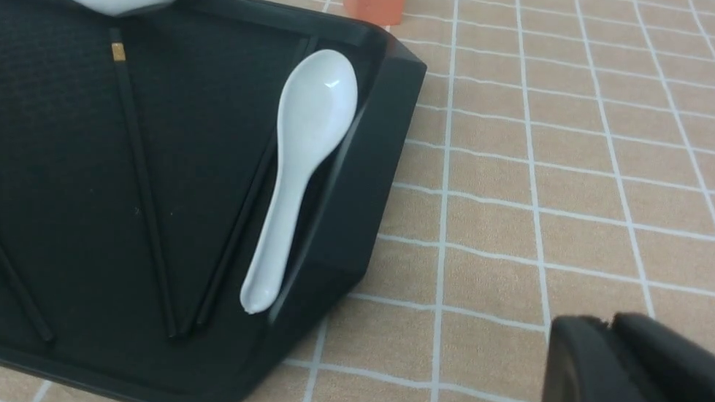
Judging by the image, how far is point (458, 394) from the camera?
272 millimetres

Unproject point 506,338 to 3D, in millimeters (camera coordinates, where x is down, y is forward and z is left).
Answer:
(61, 296, -65)

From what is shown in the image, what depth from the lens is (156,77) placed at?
398 mm

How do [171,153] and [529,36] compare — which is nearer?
[171,153]

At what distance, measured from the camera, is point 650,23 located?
1.771ft

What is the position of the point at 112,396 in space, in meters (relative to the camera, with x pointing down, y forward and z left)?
(0.074, 0.247, 0.092)

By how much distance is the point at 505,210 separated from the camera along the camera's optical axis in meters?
0.36

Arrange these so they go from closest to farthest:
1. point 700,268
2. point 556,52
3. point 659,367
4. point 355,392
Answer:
point 659,367 < point 355,392 < point 700,268 < point 556,52

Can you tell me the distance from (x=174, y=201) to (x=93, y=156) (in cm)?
5.6

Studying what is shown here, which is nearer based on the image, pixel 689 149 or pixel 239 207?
pixel 239 207

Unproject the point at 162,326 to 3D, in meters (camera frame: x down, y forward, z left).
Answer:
(0.053, 0.274, 0.082)

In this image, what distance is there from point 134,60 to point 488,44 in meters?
0.25

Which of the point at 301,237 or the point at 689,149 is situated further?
the point at 689,149

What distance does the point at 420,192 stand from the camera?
1.186 feet

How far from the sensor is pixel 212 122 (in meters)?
0.37

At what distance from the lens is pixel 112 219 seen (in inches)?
12.31

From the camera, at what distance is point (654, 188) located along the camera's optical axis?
15.23 inches

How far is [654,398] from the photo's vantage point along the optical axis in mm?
94

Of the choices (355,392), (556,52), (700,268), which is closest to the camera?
(355,392)

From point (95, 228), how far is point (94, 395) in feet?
0.28

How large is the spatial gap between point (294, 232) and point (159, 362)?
0.269ft

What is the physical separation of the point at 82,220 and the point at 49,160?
51mm

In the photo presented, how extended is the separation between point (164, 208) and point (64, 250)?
5.0cm
